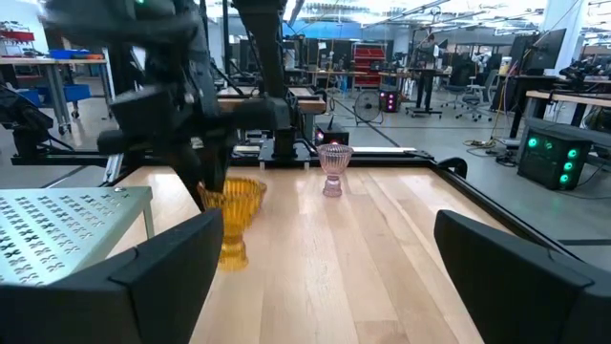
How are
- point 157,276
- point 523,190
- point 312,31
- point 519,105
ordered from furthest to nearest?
point 312,31, point 519,105, point 523,190, point 157,276

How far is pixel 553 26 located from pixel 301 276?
16.903 feet

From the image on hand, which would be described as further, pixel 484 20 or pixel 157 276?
pixel 484 20

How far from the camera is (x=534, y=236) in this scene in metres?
0.455

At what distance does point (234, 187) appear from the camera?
0.324 meters

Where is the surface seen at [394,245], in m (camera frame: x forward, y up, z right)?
(0.446, -0.107, 0.130)

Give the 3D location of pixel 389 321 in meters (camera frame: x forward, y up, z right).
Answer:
(0.313, -0.153, 0.086)

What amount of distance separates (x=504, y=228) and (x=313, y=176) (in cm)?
37.7

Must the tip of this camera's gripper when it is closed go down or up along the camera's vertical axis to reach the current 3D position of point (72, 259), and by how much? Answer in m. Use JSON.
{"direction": "down", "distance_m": 0.032}

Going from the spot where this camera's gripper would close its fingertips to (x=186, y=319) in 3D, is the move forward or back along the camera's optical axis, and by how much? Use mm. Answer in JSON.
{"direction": "back", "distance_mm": 28}

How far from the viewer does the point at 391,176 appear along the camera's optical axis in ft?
2.359

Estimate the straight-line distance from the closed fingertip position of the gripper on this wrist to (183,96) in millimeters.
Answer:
213

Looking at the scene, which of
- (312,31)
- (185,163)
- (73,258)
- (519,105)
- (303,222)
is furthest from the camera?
(312,31)

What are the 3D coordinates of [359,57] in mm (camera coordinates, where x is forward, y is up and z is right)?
(4781, 1744, 852)

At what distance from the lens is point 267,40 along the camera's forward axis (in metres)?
0.550

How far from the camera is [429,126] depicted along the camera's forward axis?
4862mm

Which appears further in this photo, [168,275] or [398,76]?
[398,76]

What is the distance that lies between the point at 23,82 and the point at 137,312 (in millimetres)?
5252

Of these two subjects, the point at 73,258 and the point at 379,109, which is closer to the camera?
the point at 73,258

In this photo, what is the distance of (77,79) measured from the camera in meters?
4.951

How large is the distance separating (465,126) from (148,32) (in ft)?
17.817

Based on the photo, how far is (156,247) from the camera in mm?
74

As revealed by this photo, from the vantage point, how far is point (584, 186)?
3044mm

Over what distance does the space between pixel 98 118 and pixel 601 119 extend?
20.505 feet

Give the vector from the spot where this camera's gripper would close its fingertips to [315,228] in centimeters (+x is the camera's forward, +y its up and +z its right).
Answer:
(37.6, -7.2, 0.7)

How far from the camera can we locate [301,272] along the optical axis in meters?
0.383

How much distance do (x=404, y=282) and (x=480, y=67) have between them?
18.641 feet
